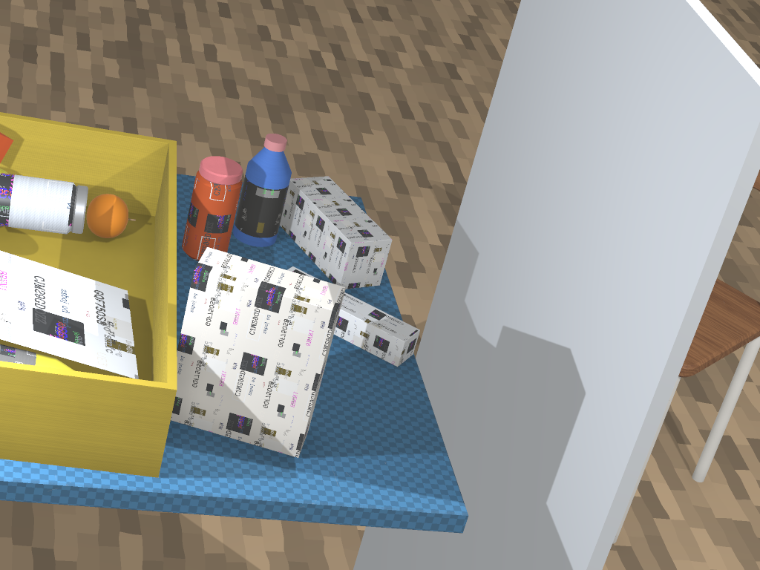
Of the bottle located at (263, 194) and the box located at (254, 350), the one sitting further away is the bottle.
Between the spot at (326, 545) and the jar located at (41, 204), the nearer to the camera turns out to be the jar located at (41, 204).
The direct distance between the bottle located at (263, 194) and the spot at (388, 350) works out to 31 cm.
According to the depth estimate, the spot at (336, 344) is 212 cm from the camera.
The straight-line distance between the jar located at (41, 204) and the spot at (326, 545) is 133 cm.
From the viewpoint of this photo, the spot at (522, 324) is 224 cm away.
